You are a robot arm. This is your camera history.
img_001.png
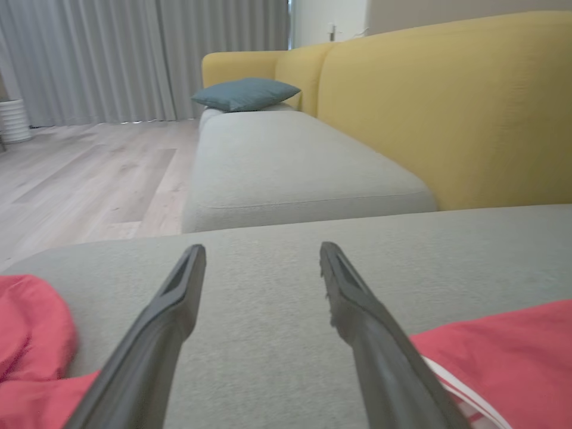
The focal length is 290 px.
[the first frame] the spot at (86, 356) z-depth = 21.7 cm
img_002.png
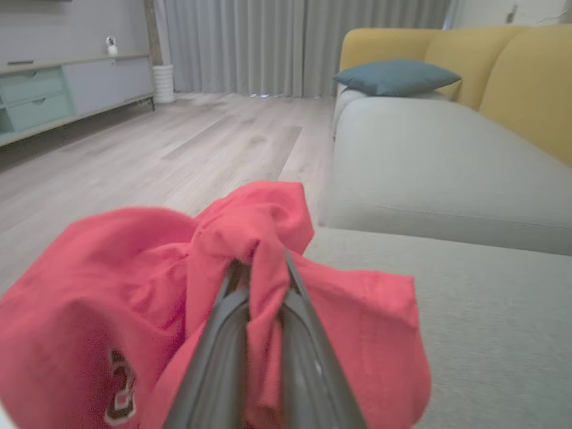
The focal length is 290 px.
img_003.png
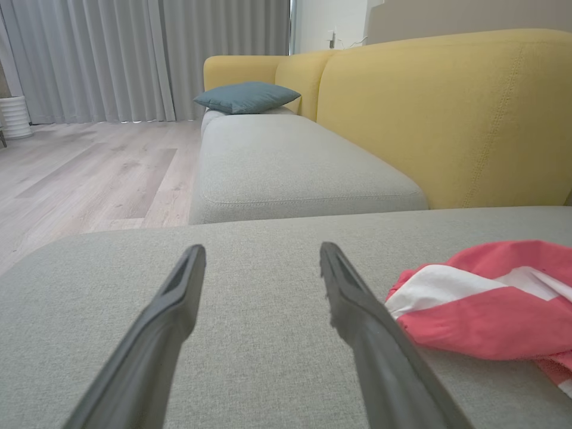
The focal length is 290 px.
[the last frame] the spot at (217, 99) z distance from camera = 165.8 cm
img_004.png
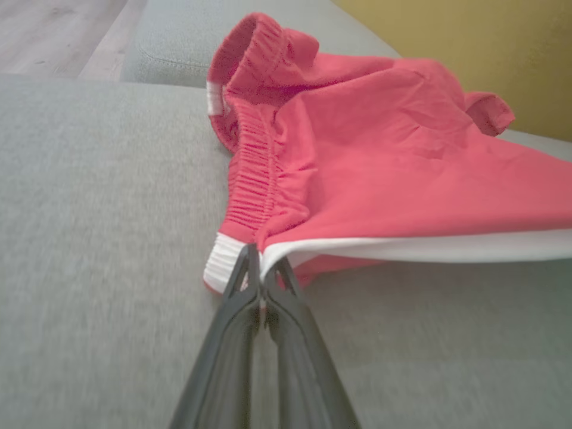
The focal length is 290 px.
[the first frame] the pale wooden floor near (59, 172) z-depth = 173.5 cm
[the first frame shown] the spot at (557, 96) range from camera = 54.1 cm
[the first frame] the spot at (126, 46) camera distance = 303.8 cm
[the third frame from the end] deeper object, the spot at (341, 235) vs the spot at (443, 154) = the spot at (443, 154)
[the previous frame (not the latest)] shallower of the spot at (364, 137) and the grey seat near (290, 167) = the grey seat near (290, 167)
